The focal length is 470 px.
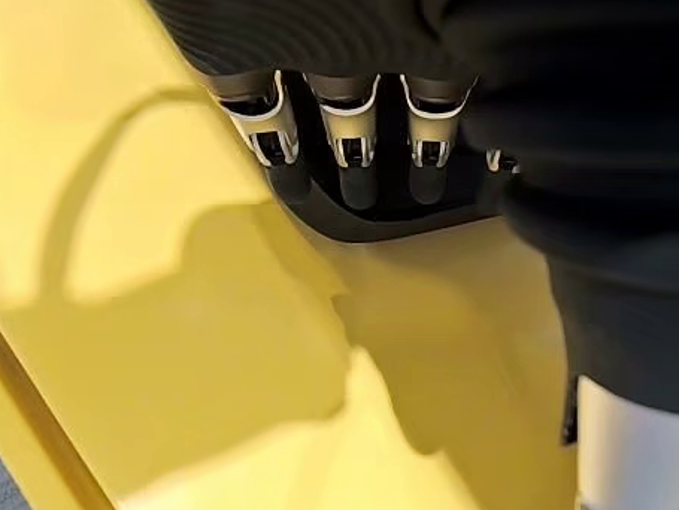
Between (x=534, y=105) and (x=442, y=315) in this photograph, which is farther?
(x=442, y=315)

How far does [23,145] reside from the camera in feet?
0.491

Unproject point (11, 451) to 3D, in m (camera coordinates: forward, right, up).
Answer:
(0.127, -0.085, -0.052)

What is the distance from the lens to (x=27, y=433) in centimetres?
12.8

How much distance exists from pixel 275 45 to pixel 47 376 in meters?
0.109

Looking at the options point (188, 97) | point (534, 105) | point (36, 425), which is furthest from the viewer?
point (188, 97)

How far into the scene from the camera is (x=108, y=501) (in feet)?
0.415

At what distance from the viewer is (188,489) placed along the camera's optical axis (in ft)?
0.427

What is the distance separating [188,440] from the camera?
13.4 centimetres

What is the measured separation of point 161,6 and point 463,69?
0.157ft

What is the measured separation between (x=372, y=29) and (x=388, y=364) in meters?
0.105

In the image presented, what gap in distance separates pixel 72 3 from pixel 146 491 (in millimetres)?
151

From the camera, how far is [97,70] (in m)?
0.160

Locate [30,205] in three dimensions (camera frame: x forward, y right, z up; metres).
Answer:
(0.145, -0.087, 0.013)

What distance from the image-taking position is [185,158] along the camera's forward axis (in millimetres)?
157

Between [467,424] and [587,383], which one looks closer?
[587,383]

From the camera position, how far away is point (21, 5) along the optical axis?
0.531 feet

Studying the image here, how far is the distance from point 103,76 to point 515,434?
6.91 inches

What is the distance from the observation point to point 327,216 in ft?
0.506

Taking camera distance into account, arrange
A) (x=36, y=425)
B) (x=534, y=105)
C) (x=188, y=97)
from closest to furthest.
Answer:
(x=534, y=105) < (x=36, y=425) < (x=188, y=97)

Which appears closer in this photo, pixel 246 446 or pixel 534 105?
pixel 534 105

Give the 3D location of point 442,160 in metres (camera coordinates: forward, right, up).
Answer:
(0.134, 0.029, 0.027)

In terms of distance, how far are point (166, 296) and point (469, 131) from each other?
0.359ft
